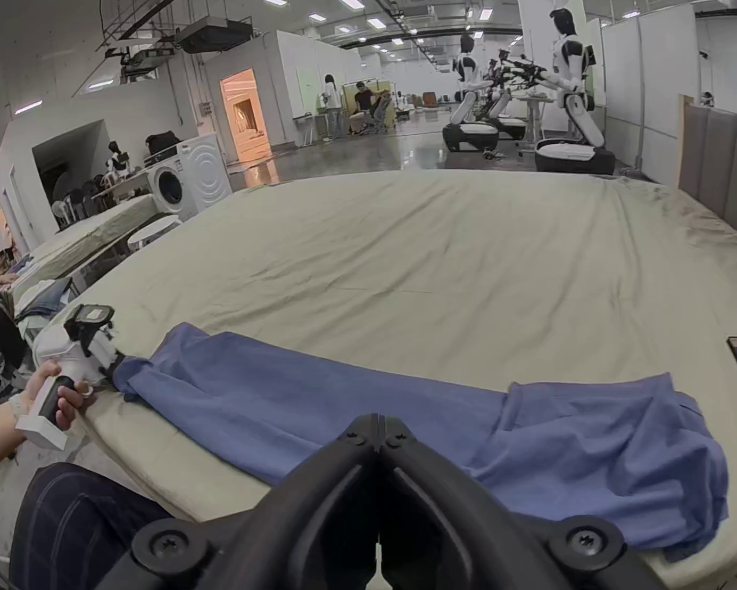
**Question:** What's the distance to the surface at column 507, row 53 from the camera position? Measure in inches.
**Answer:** approx. 139.1 in

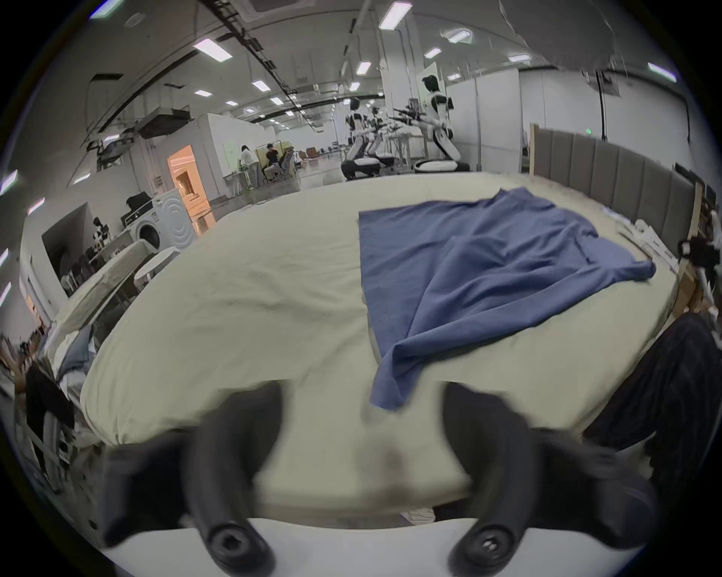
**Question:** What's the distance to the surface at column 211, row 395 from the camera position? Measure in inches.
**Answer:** approx. 6.8 in

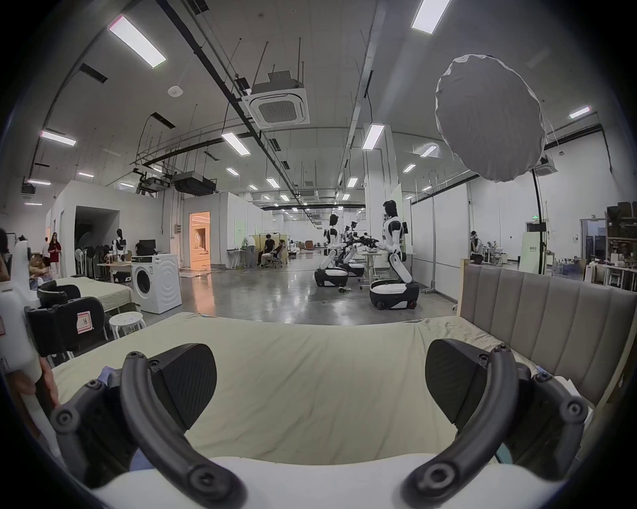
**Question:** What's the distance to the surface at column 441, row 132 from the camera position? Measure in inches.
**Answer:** approx. 39.8 in

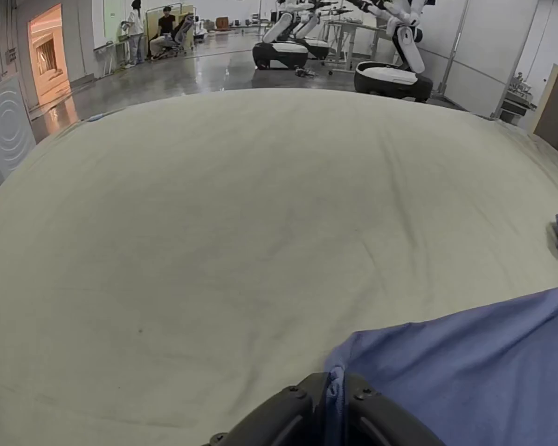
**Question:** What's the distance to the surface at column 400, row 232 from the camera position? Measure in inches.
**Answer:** approx. 10.7 in

